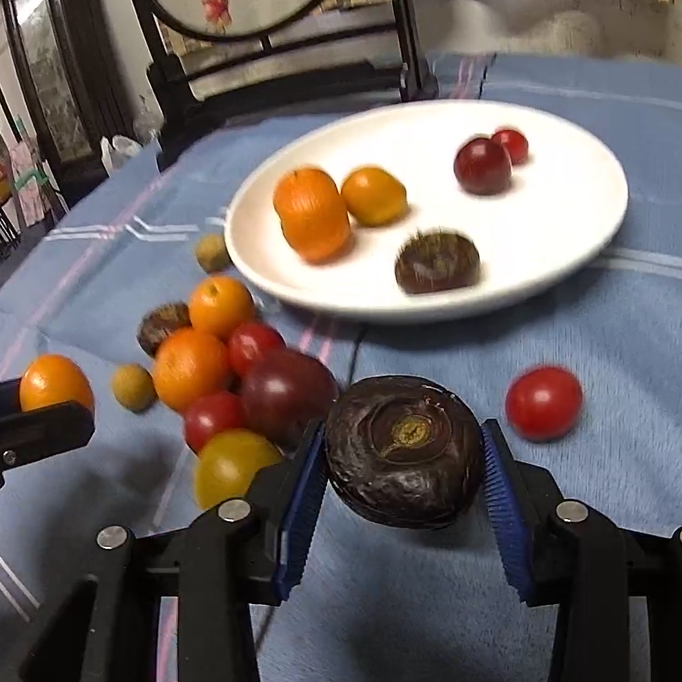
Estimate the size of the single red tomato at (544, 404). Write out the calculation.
Actual span: about 2.9 cm
Endpoints: (544, 364), (544, 442)
Span in pixels = 442 - 364 = 78 px
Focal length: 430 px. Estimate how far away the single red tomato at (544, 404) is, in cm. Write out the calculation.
Distance = focal length * actual span / span in pixels = 430 * 2.9 / 78 = 16.0 cm
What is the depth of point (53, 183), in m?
1.351
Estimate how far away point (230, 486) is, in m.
0.130
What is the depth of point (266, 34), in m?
0.390
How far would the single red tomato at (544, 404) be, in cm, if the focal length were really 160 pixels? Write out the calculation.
Distance = focal length * actual span / span in pixels = 160 * 2.9 / 78 = 5.9 cm
